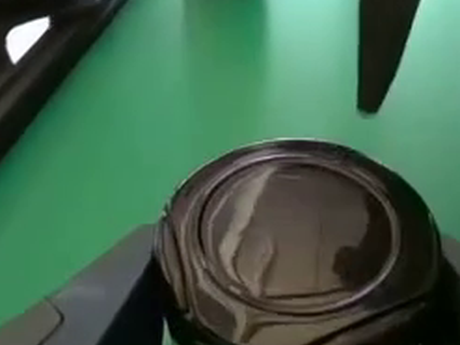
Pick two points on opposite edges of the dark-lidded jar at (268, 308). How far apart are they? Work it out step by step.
Physical size ≈ 3.5 cm
Edges: (168, 308), (427, 308)
Size in the image = 427 − 168 = 259 px
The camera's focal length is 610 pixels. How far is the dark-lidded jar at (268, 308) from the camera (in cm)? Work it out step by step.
Distance = focal length × physical size ÷ size in the image = 610 × 3.5 ÷ 259 = 8.2 cm
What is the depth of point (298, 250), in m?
0.09
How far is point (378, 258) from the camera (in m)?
0.09
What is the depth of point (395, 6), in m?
0.18
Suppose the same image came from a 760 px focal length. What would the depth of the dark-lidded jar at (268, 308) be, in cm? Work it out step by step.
Distance = focal length × physical size ÷ size in the image = 760 × 3.5 ÷ 259 = 10.3 cm
